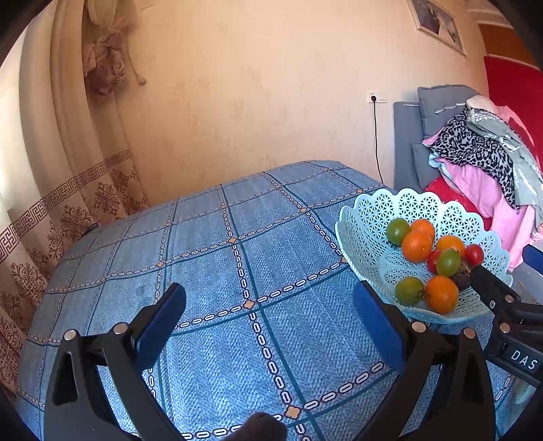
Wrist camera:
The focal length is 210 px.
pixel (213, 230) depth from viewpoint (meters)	0.35
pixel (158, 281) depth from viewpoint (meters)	0.27
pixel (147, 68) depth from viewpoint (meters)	0.72
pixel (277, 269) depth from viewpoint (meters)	0.26
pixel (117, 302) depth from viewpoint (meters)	0.23
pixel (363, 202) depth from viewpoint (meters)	0.25
